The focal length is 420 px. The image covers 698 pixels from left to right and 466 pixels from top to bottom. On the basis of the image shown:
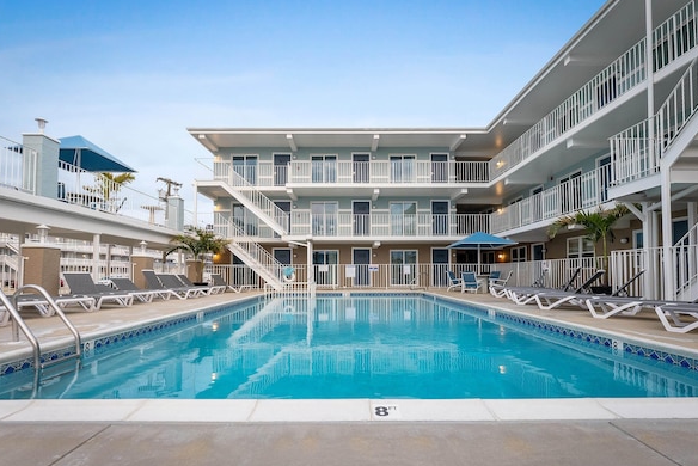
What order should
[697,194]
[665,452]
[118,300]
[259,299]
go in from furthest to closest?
[259,299]
[118,300]
[697,194]
[665,452]

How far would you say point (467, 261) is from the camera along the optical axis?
24.1 m

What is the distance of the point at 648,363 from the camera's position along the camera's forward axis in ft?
17.2

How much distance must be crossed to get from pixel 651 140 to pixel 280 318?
9180 millimetres

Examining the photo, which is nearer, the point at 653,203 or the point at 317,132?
the point at 653,203

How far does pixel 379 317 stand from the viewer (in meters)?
10.8

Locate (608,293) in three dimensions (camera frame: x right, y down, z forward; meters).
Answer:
(6.45, 1.50, 10.34)

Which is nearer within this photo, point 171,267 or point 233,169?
point 233,169

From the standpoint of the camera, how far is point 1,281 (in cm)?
2017

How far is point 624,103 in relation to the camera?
1062 cm

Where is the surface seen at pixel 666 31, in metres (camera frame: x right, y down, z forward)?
(8.18, -5.19, 10.77)

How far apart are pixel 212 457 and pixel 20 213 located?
10.3m

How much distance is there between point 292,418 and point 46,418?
170 centimetres

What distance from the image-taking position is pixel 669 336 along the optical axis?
5739mm

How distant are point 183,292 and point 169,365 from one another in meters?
8.95

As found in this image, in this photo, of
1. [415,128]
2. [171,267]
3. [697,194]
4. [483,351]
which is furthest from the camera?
[171,267]

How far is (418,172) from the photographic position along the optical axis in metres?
20.9

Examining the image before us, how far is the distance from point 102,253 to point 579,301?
131 ft

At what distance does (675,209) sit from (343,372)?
10.7m

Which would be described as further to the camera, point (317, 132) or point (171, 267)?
point (171, 267)

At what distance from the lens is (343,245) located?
72.6 ft

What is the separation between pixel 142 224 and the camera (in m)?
15.2

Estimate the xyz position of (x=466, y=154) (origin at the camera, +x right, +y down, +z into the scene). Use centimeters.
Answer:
(644, -428, 2286)
